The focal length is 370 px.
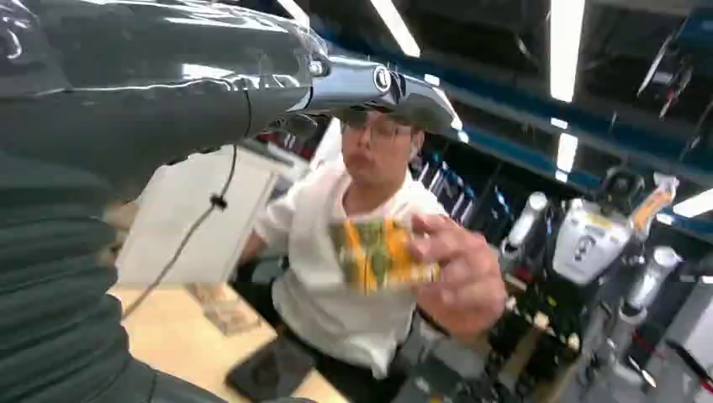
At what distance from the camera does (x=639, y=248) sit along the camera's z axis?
167.8 cm

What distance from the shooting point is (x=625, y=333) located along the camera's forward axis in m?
1.650
